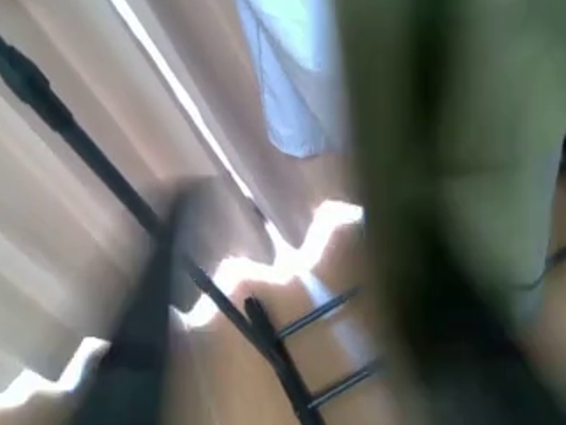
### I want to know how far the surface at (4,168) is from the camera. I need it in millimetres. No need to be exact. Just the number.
943

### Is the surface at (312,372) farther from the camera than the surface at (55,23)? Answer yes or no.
Yes

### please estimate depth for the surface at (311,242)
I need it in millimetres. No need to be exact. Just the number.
1324

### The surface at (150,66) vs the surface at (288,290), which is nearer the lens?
surface at (150,66)

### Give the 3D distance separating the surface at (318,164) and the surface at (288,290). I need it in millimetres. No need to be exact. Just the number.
285

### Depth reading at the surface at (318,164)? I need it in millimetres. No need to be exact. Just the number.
1199

